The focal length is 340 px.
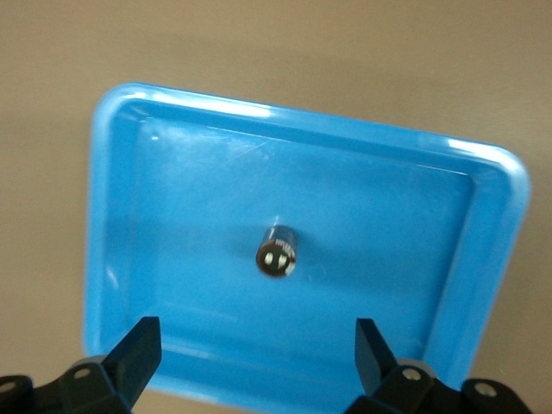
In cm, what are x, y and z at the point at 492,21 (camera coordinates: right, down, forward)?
(16.1, -14.3, 24.9)

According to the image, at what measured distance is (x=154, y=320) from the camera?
147 mm

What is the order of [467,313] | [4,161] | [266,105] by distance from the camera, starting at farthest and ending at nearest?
[4,161] → [467,313] → [266,105]

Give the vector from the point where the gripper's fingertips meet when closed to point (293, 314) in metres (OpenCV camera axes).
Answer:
(0.024, 0.034, 0.146)

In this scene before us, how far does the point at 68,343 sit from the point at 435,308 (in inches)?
14.17

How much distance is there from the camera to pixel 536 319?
0.296m

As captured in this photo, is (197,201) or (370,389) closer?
(370,389)

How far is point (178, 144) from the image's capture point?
0.932 feet

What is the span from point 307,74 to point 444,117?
4.53 inches

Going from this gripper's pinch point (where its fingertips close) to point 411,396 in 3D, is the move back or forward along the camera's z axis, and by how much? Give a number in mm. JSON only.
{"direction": "back", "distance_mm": 70}

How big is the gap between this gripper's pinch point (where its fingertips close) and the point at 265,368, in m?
0.180

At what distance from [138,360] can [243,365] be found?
0.705 feet

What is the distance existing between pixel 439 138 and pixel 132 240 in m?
0.270

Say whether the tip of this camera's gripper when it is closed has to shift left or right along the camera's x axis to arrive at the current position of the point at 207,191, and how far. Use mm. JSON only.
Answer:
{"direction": "left", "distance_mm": 52}

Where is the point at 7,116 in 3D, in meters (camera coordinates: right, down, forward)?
(-0.239, -0.083, 0.292)

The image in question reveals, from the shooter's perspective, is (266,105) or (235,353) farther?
(235,353)

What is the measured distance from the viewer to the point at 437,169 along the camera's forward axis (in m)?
0.273

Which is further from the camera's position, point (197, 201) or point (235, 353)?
point (235, 353)

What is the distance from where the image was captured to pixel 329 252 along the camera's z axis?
296mm

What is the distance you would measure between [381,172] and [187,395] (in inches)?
10.32

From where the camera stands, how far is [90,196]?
0.273 meters

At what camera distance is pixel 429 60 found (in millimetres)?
258

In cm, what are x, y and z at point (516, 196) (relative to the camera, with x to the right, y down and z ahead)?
(17.5, -1.1, 24.4)

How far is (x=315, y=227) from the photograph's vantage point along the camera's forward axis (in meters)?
0.292

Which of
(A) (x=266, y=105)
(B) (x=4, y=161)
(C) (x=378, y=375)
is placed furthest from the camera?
(B) (x=4, y=161)

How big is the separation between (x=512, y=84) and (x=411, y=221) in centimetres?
13.0

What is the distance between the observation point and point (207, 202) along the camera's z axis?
0.294m
